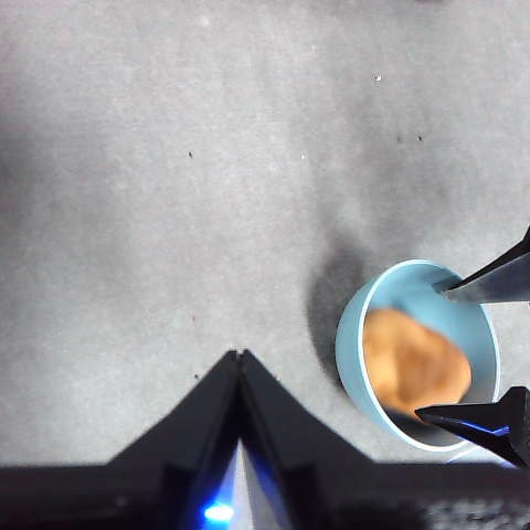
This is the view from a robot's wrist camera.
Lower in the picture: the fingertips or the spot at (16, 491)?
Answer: the spot at (16, 491)
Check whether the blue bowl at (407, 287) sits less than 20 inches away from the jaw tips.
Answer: yes
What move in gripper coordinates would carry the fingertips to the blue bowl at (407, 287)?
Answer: right: 4.7 inches, then down: 2.7 inches, then forward: 8.8 inches
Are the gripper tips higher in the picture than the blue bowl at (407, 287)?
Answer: no
